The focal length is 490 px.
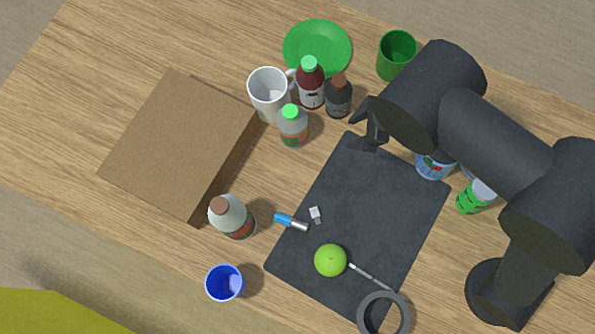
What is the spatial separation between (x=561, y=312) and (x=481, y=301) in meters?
0.21

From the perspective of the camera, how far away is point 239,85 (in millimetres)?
1100

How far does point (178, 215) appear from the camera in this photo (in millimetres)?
935

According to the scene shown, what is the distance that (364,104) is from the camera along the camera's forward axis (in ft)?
2.56

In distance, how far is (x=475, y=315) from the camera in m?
0.92

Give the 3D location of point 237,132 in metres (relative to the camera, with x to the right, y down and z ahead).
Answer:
(-0.116, -0.067, 0.973)

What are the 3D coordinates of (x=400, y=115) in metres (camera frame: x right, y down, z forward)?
(0.121, -0.060, 0.567)

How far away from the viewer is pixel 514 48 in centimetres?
187.6

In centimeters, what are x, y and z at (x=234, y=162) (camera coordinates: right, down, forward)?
(-12.7, -0.8, 101.9)

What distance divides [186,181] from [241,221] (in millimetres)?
155

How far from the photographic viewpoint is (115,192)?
1049 mm

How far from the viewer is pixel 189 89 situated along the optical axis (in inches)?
39.58

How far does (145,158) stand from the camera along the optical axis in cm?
97.0

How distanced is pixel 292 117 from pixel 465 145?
445 mm

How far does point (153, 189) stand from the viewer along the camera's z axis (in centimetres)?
95.2
